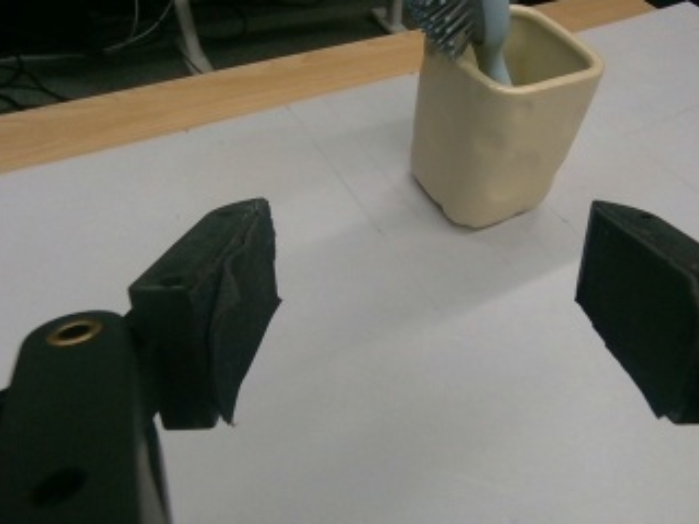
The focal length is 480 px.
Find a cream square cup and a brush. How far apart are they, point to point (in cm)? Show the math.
Cream square cup: pixel (494, 132), depth ≈ 24.8 cm
Brush: pixel (459, 22), depth ≈ 22.7 cm
Gap in the image plane ≈ 5.1 cm
Depth gap = 24.8 − 22.7 = 2.1 cm
Distance = √(gap in the image plane² + depth gap²) = √(5.1² + 2.1²) = 5.5 cm
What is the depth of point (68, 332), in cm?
7.1
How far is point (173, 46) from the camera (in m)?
1.626
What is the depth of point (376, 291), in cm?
28.3
